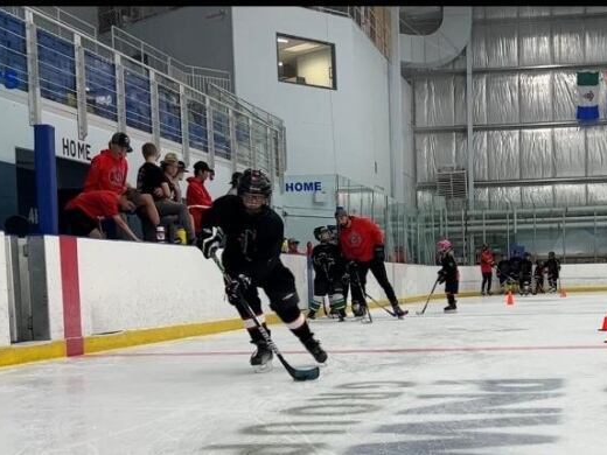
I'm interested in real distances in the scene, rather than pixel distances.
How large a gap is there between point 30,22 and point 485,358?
21.8 feet

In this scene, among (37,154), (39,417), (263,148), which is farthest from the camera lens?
(263,148)

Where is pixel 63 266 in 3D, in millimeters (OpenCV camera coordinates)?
(-2047, 334, 6848)

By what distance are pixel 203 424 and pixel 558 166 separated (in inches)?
1138

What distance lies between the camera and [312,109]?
21621mm

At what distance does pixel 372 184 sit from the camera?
2450cm

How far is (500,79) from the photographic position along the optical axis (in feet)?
99.6

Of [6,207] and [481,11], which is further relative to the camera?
[481,11]

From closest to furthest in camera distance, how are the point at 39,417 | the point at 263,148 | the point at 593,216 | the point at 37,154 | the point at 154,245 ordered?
the point at 39,417
the point at 37,154
the point at 154,245
the point at 263,148
the point at 593,216

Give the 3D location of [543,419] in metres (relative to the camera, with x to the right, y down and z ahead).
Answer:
(0.98, 0.79, 3.19)

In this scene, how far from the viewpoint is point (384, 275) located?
11.4 meters

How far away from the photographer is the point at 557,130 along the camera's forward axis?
3008 cm

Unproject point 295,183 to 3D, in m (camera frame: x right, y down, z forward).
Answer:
(-0.18, -1.06, 19.04)

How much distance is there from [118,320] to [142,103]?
5.77 metres

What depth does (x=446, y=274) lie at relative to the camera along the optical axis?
1283cm

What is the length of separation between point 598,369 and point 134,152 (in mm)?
8941

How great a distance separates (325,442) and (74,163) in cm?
882

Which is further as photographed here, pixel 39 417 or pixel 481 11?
pixel 481 11

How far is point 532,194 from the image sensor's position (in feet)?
99.3

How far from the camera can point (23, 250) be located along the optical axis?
21.5 ft

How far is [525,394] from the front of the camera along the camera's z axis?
3.86 meters

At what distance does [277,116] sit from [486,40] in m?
12.8

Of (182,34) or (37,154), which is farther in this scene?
(182,34)
